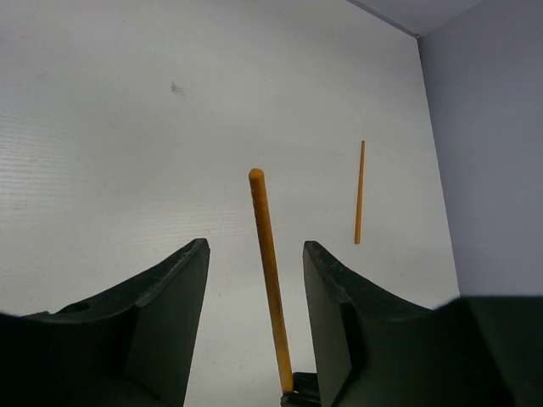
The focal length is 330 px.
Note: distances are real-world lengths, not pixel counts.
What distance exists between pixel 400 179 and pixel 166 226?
0.47 meters

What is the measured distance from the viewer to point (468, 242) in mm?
747

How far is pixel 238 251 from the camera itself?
403 mm

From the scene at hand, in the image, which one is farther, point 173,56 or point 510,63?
point 510,63

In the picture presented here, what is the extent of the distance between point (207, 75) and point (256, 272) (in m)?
0.25

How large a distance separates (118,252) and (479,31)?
2.780 feet

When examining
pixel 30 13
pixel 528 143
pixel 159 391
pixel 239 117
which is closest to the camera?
pixel 159 391

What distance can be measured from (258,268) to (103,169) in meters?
0.21

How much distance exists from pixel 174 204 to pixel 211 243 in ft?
0.20

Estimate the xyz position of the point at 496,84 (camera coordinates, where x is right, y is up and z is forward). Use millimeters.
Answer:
(486, 264, 695)

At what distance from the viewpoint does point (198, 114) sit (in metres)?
0.40

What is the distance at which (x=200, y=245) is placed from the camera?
13.5 centimetres

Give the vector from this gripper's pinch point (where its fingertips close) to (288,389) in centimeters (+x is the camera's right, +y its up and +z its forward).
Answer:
(1.7, -8.3, 3.2)

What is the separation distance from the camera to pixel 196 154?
38.9 cm

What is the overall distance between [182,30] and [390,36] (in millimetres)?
501

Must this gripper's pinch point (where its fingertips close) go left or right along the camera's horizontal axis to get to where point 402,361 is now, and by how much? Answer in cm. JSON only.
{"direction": "right", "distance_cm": 2.5}

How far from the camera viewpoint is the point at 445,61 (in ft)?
2.55

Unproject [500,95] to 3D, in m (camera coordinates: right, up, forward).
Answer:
(0.490, 0.239, 0.692)

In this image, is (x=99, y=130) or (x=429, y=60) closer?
(x=99, y=130)

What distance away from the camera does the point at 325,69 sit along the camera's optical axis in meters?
0.56

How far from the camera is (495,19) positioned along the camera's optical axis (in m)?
0.70

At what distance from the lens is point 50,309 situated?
28.3cm

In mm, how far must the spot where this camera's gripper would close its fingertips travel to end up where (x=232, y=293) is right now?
257

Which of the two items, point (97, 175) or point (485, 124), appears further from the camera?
point (485, 124)

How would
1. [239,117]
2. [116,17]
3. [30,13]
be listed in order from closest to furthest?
[30,13]
[116,17]
[239,117]

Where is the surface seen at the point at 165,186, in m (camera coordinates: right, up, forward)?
(-0.112, 0.024, 0.362)

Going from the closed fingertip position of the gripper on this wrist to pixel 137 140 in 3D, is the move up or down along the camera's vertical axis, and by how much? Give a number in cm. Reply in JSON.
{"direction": "up", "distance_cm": 8.9}
